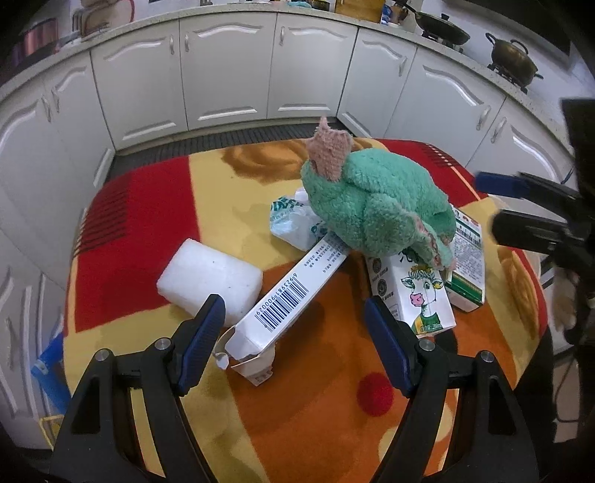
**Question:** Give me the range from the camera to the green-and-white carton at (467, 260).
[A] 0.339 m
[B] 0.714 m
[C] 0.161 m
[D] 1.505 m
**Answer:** [C] 0.161 m

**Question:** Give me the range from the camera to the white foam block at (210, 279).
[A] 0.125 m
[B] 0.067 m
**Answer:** [A] 0.125 m

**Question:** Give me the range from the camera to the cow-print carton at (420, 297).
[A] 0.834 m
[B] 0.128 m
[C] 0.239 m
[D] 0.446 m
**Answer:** [B] 0.128 m

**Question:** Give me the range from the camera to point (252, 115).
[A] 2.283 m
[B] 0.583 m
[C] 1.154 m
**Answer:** [C] 1.154 m

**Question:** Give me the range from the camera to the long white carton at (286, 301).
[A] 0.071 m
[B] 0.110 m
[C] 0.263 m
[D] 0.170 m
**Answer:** [B] 0.110 m

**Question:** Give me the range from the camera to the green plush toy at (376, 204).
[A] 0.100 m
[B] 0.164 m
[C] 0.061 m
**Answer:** [A] 0.100 m

